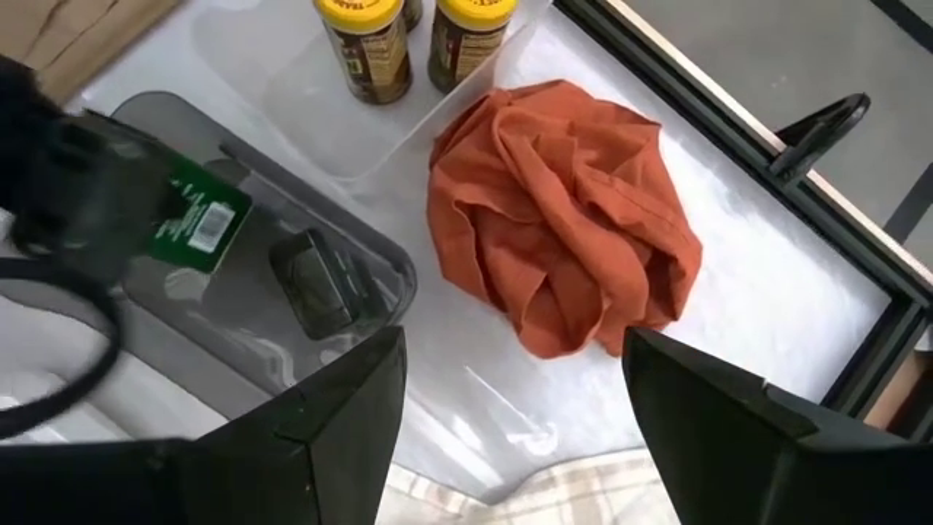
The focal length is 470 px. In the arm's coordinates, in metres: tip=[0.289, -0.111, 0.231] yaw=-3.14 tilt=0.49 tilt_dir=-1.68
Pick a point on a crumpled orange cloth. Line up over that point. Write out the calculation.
Crumpled orange cloth: pixel (561, 212)
Spot straight below the gripper: (471, 332)
Gap right in the image ~ 0.050 m
Gap up in the image ~ 0.073 m
Image right, in the arm's axes = (cos(yaw), sin(yaw)) = (cos(-3.14), sin(-3.14)) = (-1.000, -0.002)
Image up, in the arm's axes = (-sin(yaw), cos(yaw)) = (0.002, -1.000)
Move = gap right * image right + gap up * image up = 0.050 * (-1.000, -0.002) + 0.073 * (0.002, -1.000) = (-0.050, -0.073) m
New position = tip + move = (0.289, -0.111) + (-0.050, -0.073) = (0.239, -0.184) m
Length of the move = sqrt((-0.050)**2 + (-0.073)**2) = 0.088 m
Lined up to begin with (within 0.02 m)? 0.088 >= 0.02, so no
